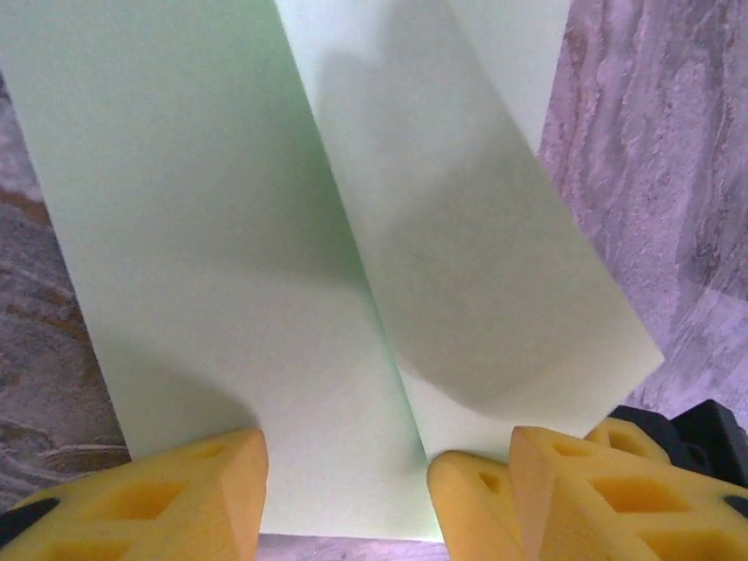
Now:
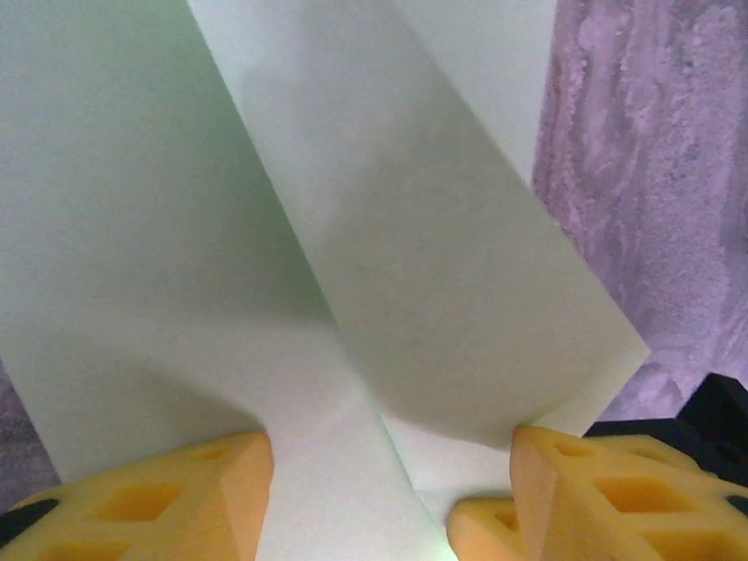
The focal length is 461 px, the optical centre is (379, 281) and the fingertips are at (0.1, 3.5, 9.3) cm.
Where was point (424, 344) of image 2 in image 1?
[462, 325]
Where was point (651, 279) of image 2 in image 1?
[624, 285]
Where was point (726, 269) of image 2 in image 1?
[678, 284]
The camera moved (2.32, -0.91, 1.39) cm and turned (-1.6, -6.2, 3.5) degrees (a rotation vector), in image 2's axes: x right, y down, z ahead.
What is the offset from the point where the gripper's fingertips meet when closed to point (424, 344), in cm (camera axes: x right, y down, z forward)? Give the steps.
Same point in image 1: (462, 325)
Lens distortion: small
Corrected for the turn = (462, 325) rotated by (1.6, 6.2, -3.5) degrees = (517, 306)
Disparity in x = 517 - 424 = 93 px
Pixels from centre = 517 - 379 = 138 px
Depth = (focal length * move right - pixels from centre * move ahead) / disparity = (461 * 2.32 - 138 * 1.39) / 93 = (1069.52 - 191.82) / 93 = 877.7 / 93 = 9.4 cm
Right of the camera = (x - centre x) * depth / focal length = (424 - 379) * 9.4 / 461 = 0.9 cm
Down from the camera = (y - centre y) * depth / focal length = (344 - 281) * 9.4 / 461 = 1.3 cm
Offset = (right, down, depth) - fingertips = (0.9, 1.3, 9.4) - (0.1, 3.5, 9.3) = (0.8, -2.2, 0.1) cm
Between the fingers? no
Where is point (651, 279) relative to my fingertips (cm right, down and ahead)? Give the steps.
Same point in image 1: (624, 285)
Lens distortion: small
Corrected for the turn = (624, 285) rotated by (1.6, 6.2, -3.5) degrees = (692, 254)
Disparity in x = 692 - 651 = 41 px
Pixels from centre = 692 - 379 = 313 px
Depth = (focal length * move right - pixels from centre * move ahead) / disparity = (461 * 2.32 - 313 * 1.39) / 41 = (1069.52 - 435.07) / 41 = 634.45 / 41 = 15.5 cm
Right of the camera: about 9.3 cm
Down from the camera: about 0.0 cm
Offset = (right, down, depth) - fingertips = (9.3, 0.0, 15.5) - (0.1, 3.5, 9.3) = (9.2, -3.5, 6.2) cm
Between the fingers? no
